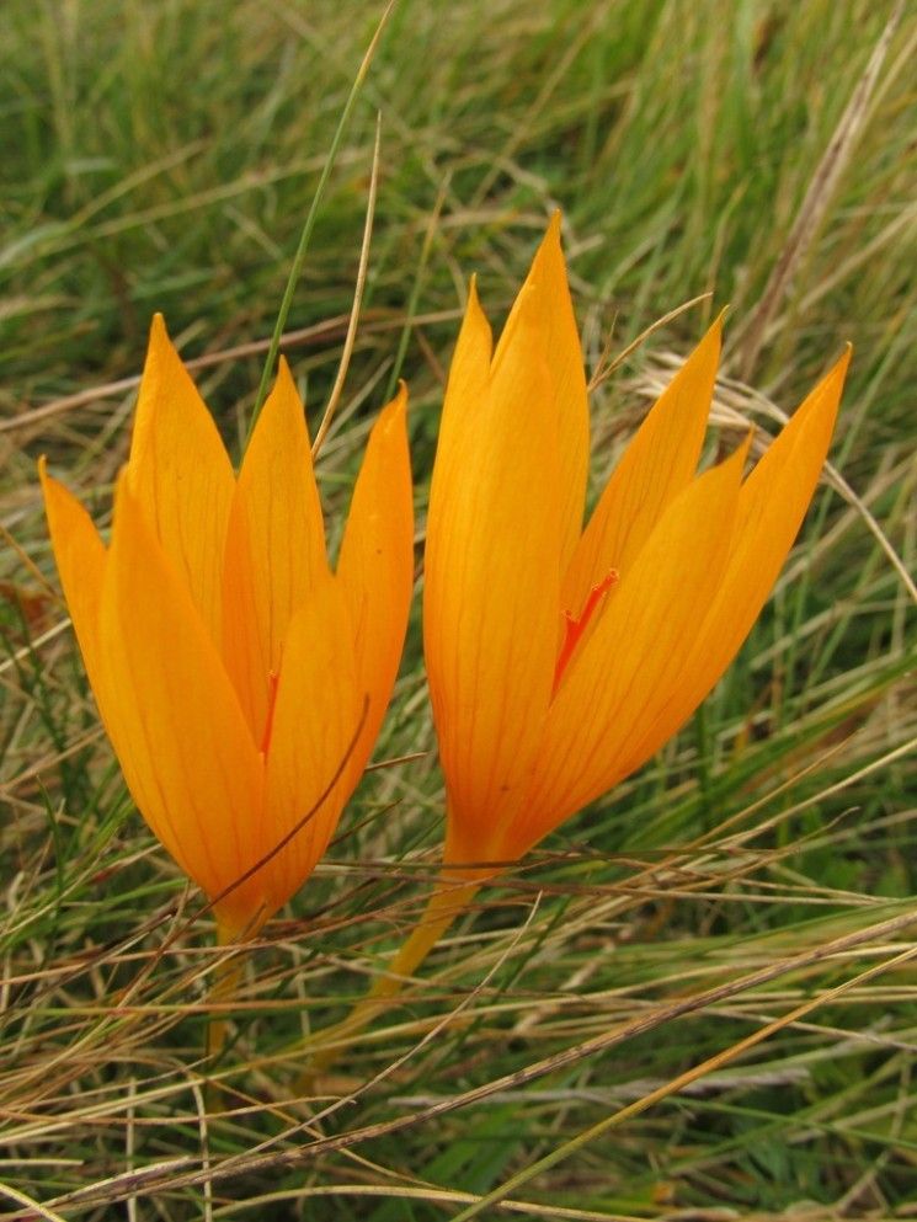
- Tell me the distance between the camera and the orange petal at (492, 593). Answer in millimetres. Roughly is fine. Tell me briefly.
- About 184 mm.
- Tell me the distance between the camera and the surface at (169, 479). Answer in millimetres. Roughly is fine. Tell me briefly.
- About 198 mm.
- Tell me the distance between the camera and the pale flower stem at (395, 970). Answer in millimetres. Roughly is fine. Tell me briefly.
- About 216 mm.
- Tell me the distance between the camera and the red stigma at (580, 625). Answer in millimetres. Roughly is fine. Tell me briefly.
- About 199 mm.
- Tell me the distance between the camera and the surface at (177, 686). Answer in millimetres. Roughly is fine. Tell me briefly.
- About 180 mm.
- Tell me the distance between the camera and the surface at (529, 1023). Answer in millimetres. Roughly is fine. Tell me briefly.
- About 245 mm.
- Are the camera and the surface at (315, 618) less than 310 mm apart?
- Yep
